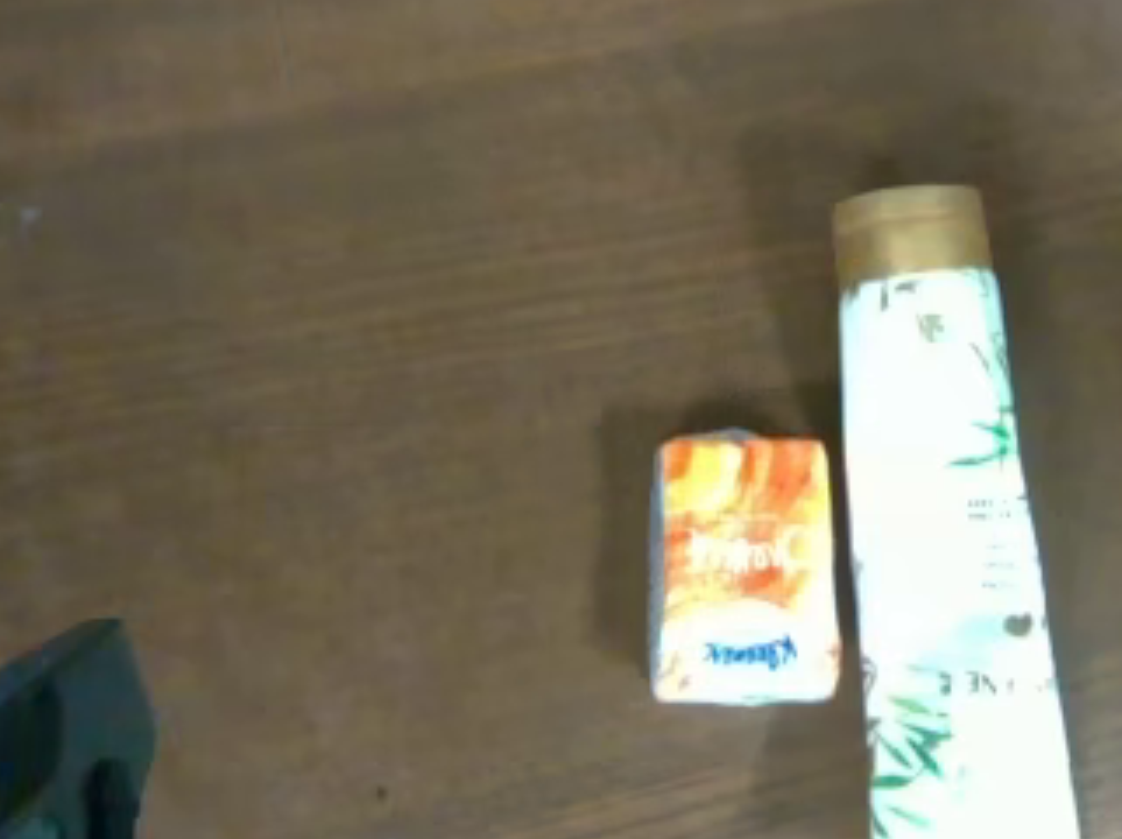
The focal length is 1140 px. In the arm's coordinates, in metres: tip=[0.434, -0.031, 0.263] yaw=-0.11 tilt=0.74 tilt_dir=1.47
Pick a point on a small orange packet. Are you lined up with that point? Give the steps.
Small orange packet: at (749, 644)
Spot straight below the gripper: (713, 631)
Error right in the image: about 0.010 m
Error up in the image: about -0.004 m
Image right, in the arm's axes = (cos(yaw), sin(yaw)) = (cos(-0.11), sin(-0.11)) = (0.994, -0.110)
Image up, in the arm's axes = (-sin(yaw), cos(yaw)) = (0.110, 0.994)
Move = error right * image right + error up * image up = 0.010 * (0.994, -0.110) + (-0.004) * (0.110, 0.994) = (0.010, -0.005) m
Target = tip + move = (0.434, -0.031) + (0.010, -0.005) = (0.444, -0.036) m
Distance to move = sqrt(0.010^2 + (-0.005)^2) = 0.011 m
Lined up (within 0.02 m)? 0.011 < 0.02, so yes
